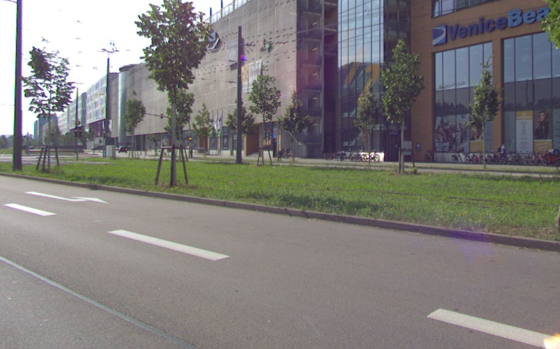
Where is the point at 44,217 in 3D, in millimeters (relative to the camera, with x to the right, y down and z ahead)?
(-4733, 814, 10433)

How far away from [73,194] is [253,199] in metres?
6.75

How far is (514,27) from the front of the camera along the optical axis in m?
37.6

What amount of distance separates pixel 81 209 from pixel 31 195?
4717mm

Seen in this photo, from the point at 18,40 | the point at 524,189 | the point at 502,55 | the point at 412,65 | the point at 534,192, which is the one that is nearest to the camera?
the point at 534,192

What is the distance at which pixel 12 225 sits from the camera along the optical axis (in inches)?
378

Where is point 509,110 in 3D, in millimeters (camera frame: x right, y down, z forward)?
(19193, -5155, 38964)

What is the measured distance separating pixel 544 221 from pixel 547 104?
33036 mm

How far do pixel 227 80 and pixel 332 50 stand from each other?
75.1ft

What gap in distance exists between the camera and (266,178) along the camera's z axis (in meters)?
23.9

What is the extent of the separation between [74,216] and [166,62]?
6.06 metres

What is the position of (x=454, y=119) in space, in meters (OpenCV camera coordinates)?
(16.28, -4.95, 43.82)

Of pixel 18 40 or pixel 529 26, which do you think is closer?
pixel 18 40

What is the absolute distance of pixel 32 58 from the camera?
2312cm

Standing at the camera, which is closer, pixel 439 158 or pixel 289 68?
pixel 439 158

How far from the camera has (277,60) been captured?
65.0 m

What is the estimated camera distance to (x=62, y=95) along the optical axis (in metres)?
23.6

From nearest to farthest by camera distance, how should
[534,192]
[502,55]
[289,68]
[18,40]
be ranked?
[534,192]
[18,40]
[502,55]
[289,68]

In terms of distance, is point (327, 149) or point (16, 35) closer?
point (16, 35)

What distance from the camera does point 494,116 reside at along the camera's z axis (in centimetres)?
3200

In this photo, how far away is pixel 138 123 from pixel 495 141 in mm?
33658

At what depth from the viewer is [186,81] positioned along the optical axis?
51.4 ft

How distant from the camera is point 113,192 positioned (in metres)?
15.2
